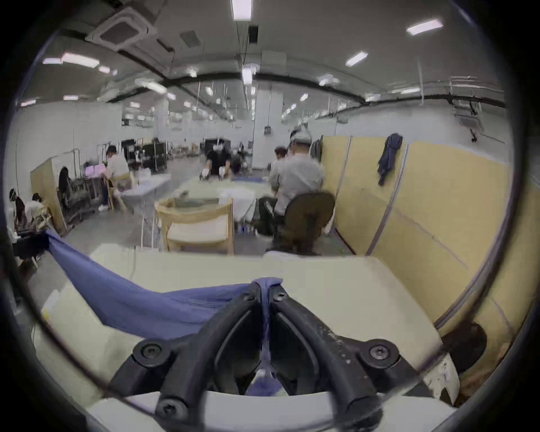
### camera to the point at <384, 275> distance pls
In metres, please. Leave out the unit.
0.75

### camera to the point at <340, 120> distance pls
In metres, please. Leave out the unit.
6.54

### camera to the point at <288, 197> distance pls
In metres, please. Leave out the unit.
1.27

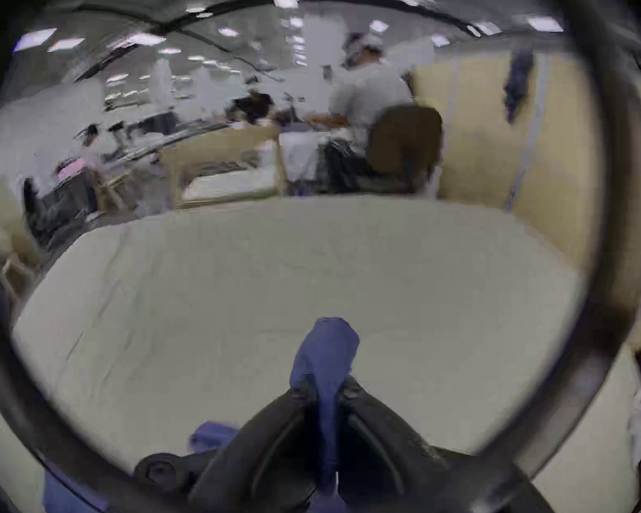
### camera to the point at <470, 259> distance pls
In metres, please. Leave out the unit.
0.49

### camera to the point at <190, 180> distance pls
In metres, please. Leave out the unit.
1.08

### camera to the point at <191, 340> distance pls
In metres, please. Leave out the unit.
0.33

